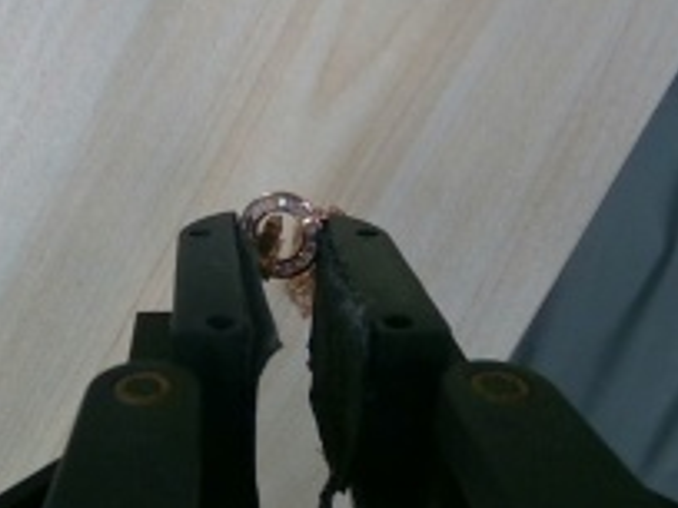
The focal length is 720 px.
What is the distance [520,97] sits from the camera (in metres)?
0.167

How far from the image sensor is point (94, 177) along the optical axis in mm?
152

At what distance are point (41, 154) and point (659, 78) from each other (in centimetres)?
13.8

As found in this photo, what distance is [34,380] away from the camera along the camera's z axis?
0.156 metres

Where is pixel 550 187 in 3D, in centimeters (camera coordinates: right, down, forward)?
(4.6, -1.5, 17.1)

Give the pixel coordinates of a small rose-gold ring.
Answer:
[280, 224]

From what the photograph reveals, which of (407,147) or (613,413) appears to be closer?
(407,147)

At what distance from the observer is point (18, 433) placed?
15.7 centimetres

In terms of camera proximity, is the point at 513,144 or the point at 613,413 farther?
the point at 613,413

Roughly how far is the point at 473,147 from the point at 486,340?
0.044 meters

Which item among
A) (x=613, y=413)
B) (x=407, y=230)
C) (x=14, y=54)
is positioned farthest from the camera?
(x=613, y=413)

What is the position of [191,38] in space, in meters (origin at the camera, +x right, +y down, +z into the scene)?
(-0.032, -0.047, 0.151)

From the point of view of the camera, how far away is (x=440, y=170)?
6.55 inches

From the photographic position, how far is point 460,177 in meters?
0.167

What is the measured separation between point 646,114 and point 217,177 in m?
0.097

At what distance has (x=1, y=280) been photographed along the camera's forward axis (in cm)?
15.1

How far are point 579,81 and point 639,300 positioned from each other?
0.278ft

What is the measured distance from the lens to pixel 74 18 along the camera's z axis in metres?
0.146
